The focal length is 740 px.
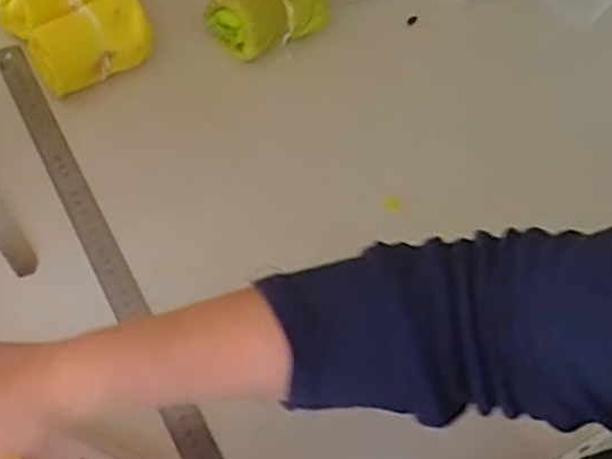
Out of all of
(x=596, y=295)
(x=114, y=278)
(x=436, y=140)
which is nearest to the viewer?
(x=596, y=295)

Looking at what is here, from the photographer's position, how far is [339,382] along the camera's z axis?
0.397 metres

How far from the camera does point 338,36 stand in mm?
755

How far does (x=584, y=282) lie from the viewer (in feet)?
1.223

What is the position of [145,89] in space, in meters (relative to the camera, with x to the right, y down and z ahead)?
(-0.150, -0.130, 0.675)

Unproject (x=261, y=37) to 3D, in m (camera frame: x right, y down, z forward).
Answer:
(-0.043, -0.172, 0.679)

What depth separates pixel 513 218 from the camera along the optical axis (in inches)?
33.22

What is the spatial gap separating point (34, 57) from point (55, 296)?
0.229 metres

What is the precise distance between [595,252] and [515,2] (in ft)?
1.626

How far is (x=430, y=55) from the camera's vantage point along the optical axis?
2.581ft

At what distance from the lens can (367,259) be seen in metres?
0.412

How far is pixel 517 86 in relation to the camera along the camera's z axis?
2.645 ft

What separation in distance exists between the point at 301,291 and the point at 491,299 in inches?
3.58

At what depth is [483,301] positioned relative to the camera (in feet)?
1.262

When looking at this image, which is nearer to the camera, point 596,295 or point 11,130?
point 596,295

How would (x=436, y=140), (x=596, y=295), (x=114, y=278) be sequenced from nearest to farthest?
(x=596, y=295) < (x=114, y=278) < (x=436, y=140)

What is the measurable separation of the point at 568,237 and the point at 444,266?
0.057 meters

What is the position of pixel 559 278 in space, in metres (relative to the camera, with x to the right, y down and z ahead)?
(0.114, 0.024, 0.380)

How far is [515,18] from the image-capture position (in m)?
0.800

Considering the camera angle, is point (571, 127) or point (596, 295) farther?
point (571, 127)

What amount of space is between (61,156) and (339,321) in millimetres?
341

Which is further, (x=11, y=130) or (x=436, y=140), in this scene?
(x=436, y=140)

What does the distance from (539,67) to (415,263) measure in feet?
1.546
